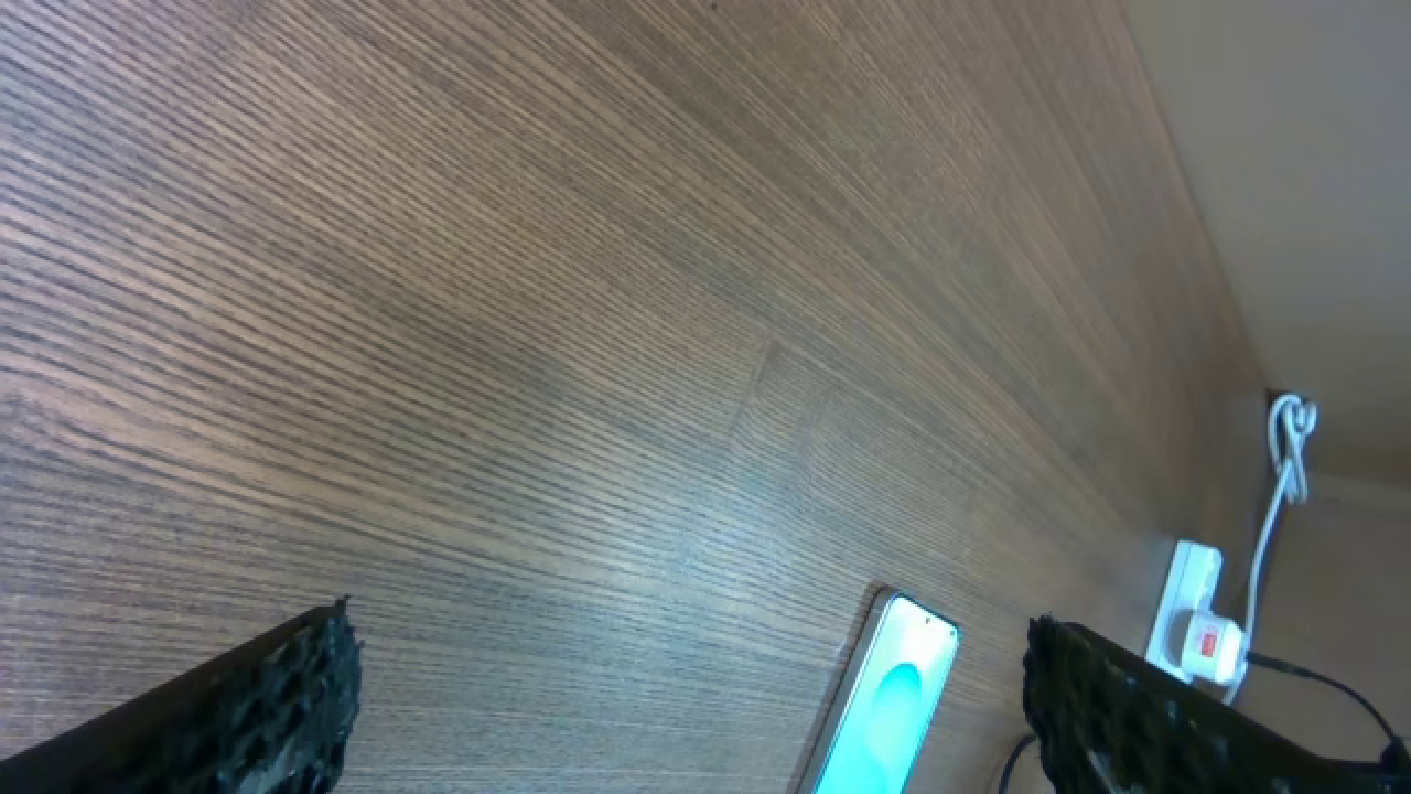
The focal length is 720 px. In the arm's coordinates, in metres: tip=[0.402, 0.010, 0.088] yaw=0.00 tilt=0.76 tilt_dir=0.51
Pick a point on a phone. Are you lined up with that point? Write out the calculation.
Phone: at (909, 642)
Where the gripper would land, going straight down: (429, 496)
Offset right in the picture ≈ 0.204 m
Offset up in the picture ≈ -0.097 m
Picture right, in the arm's axes = (cos(yaw), sin(yaw)) = (cos(0.00), sin(0.00)) = (1.000, 0.000)
Picture up, in the arm's axes = (-sin(yaw), cos(yaw)) = (0.000, 1.000)
Move = offset right · picture right + offset up · picture up = 0.204 · (1.000, 0.000) + (-0.097) · (0.000, 1.000) = (0.204, -0.097) m
Target = tip + move = (0.402, 0.010) + (0.204, -0.097) = (0.606, -0.087) m
Distance to move = √(0.204² + (-0.097)²) = 0.226 m
Lined up (within 0.02 m)? 0.226 ≥ 0.02, so no
